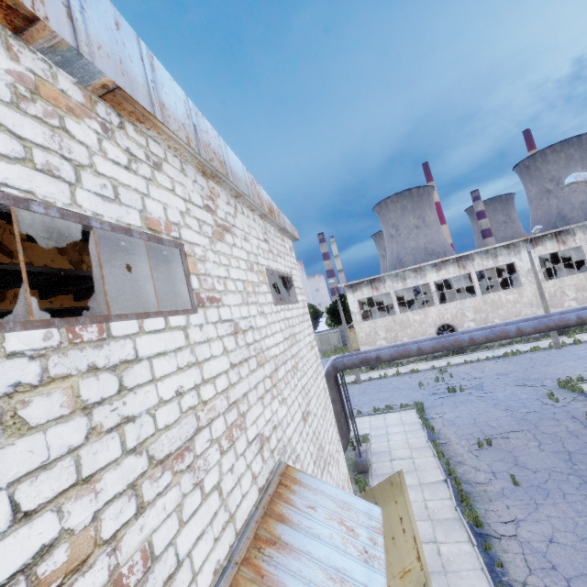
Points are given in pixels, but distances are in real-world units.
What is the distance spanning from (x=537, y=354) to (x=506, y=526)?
20.8 meters

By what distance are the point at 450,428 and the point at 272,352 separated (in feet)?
47.1

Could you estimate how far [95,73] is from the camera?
10.1 feet

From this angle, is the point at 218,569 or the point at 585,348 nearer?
the point at 218,569

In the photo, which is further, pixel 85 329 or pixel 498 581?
pixel 498 581

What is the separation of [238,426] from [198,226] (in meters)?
3.24

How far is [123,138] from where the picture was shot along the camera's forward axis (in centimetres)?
359

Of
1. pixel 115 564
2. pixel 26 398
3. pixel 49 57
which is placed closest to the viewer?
pixel 26 398

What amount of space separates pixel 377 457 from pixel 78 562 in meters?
15.6

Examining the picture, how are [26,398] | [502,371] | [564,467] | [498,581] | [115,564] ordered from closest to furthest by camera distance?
[26,398], [115,564], [498,581], [564,467], [502,371]

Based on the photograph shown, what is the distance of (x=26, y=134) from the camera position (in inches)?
95.7

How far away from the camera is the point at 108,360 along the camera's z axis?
2639 mm

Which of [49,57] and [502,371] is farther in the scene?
[502,371]

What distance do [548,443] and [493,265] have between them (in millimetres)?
21562

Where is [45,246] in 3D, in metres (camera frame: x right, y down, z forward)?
(-5.93, -1.13, 7.02)

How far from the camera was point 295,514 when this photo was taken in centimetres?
447

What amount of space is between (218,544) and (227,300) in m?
3.33

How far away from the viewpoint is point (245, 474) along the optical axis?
4324 mm

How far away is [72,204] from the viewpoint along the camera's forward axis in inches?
106

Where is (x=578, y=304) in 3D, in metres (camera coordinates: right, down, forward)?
(27.29, 1.10, 28.12)

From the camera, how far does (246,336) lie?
555 cm

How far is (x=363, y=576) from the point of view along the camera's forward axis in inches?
150

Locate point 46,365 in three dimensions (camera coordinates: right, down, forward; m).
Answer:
(-1.80, 0.53, 2.14)
